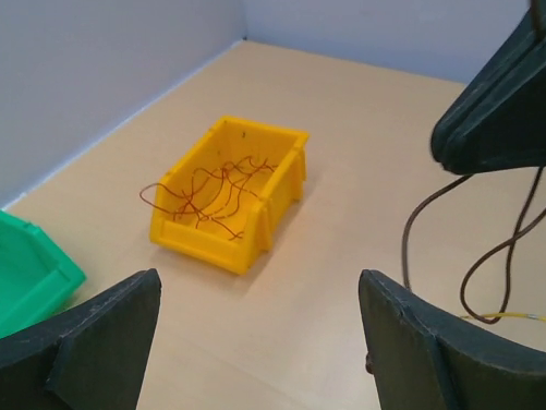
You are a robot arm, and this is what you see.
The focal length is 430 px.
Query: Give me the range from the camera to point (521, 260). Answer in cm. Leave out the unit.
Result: 44.0
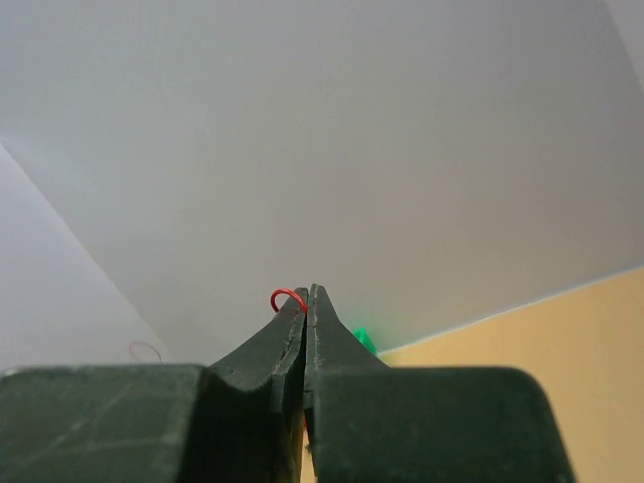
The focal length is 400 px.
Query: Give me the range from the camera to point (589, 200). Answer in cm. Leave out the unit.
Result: 66.9
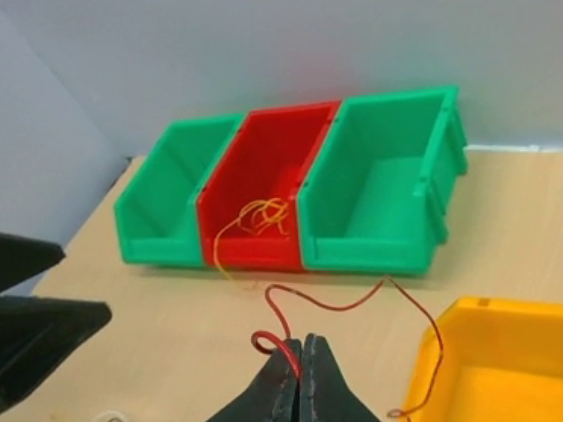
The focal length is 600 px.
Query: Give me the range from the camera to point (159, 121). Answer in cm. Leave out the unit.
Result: 85.3
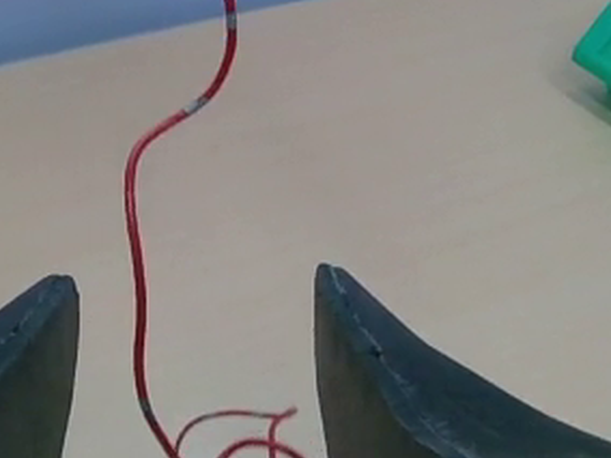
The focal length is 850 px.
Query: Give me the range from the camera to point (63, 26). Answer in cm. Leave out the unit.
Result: 60.5
